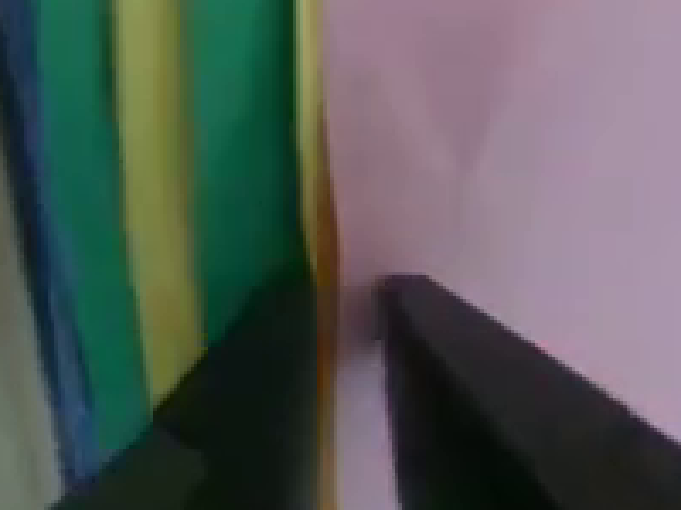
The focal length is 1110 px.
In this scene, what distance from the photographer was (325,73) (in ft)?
0.356

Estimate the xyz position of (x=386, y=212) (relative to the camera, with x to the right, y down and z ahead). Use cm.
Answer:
(0.5, -0.5, 11.8)

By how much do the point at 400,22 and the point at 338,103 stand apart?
0.034ft

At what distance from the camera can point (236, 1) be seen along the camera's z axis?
0.322 ft

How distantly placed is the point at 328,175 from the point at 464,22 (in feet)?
0.071

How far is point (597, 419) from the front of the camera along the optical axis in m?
0.077

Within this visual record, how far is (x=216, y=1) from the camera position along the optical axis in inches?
3.83

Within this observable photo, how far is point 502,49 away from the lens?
0.386 ft

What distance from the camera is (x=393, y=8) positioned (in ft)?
0.361

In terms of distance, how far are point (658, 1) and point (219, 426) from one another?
0.259 feet

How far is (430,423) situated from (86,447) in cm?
4.3

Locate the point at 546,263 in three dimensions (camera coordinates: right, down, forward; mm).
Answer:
(24, 1, 132)

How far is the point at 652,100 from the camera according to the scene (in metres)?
0.130

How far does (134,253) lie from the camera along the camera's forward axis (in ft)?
0.339

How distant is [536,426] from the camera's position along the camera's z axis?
7.6cm

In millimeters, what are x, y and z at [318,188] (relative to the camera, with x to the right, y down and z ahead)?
(-2, -7, 109)
